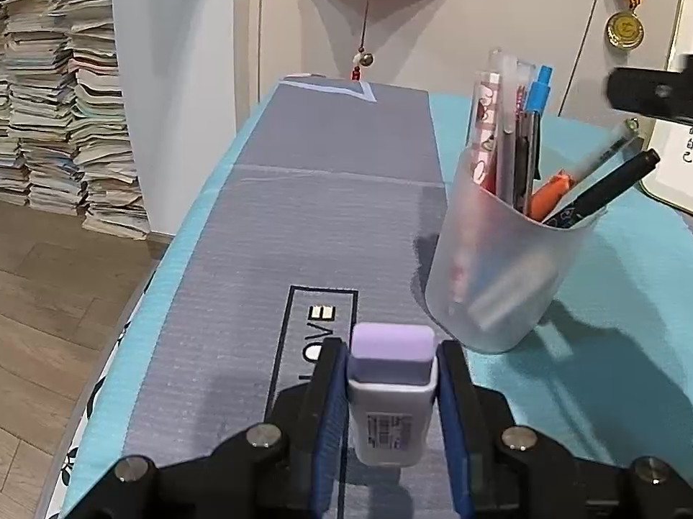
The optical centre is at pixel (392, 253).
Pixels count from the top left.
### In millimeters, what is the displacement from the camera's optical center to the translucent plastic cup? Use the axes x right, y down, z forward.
(47, 12, 197)

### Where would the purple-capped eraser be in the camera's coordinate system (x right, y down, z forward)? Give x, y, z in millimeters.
(-1, 29, 111)

